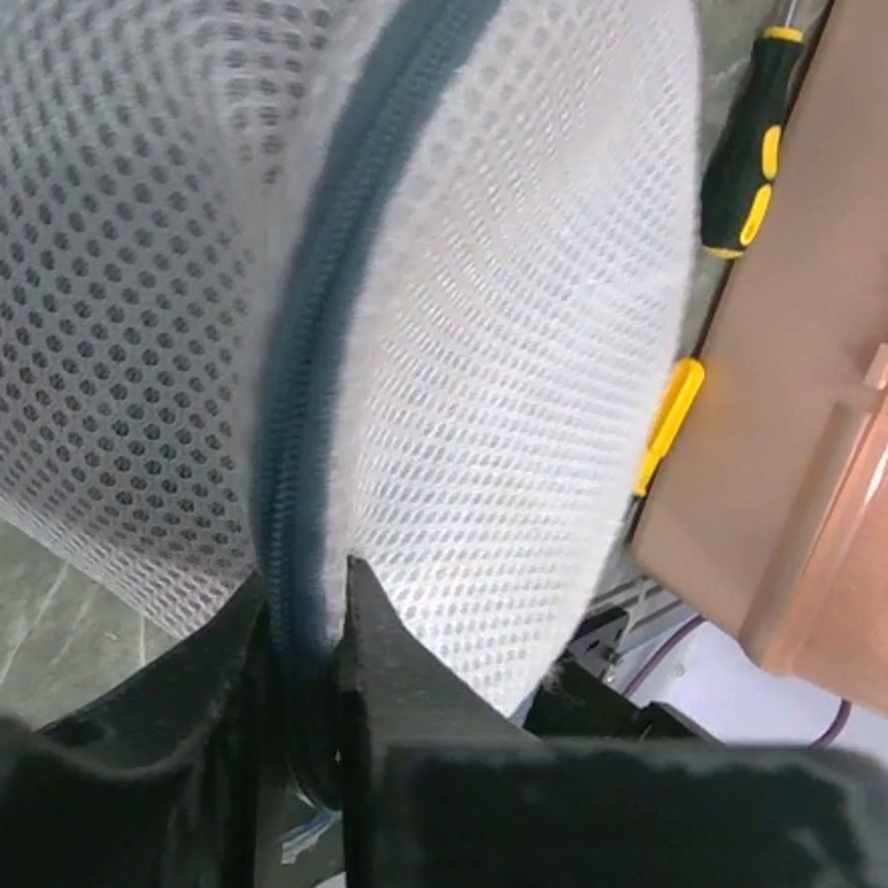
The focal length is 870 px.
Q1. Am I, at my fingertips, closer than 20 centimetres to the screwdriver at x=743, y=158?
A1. No.

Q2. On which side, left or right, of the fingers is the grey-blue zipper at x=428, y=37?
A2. right

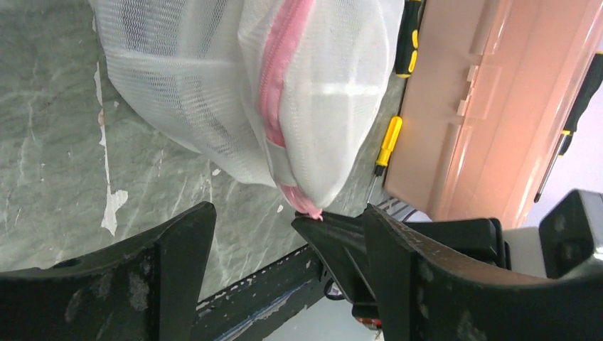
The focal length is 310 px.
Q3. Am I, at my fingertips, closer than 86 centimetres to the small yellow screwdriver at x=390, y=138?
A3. Yes.

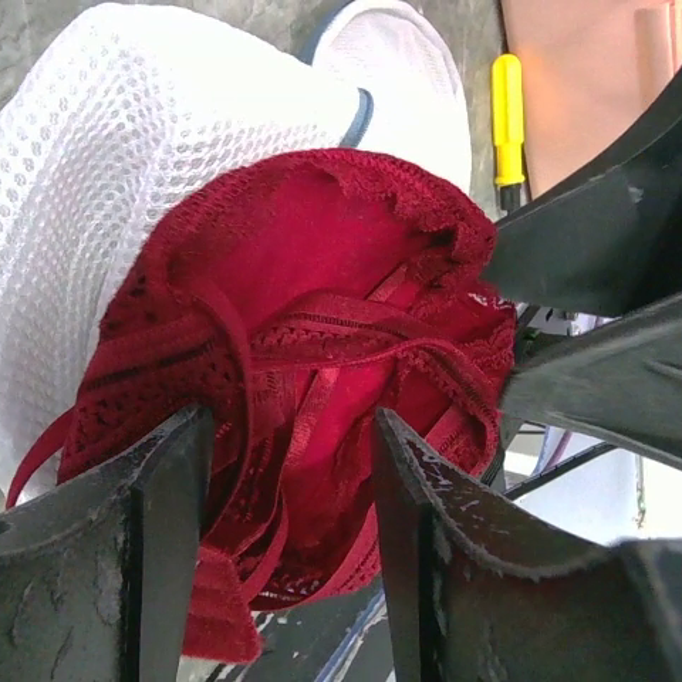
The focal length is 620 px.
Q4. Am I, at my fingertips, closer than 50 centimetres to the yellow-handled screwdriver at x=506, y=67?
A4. Yes.

